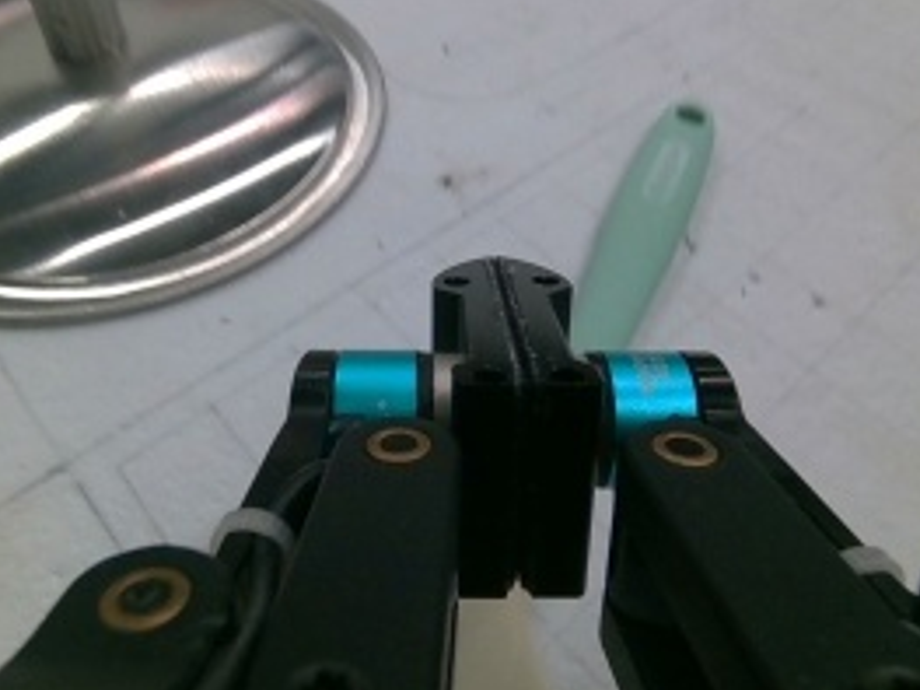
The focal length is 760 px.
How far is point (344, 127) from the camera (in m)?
0.20
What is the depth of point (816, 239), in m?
0.18
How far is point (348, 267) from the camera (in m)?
0.17
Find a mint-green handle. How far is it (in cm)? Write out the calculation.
Position in the image: (645, 225)
Opposite edges: (605, 213), (675, 245)
Span in pixels = √((675 - 605)² + (245 - 213)²) = 77 px
True span ≈ 1.8 cm
Distance = focal length · true span / span in pixels = 760 · 1.8 / 77 = 17.8 cm
